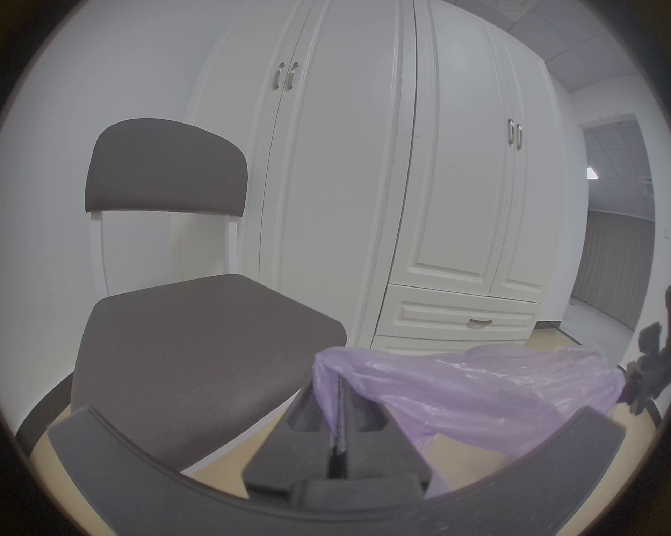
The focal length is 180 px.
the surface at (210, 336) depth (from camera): 20 centimeters.
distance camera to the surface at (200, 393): 12 centimeters.
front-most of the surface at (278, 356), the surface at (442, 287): The surface at (278, 356).
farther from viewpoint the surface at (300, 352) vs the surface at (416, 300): The surface at (416, 300).
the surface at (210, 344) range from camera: 19 centimeters.
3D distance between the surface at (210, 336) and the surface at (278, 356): 10 centimeters.
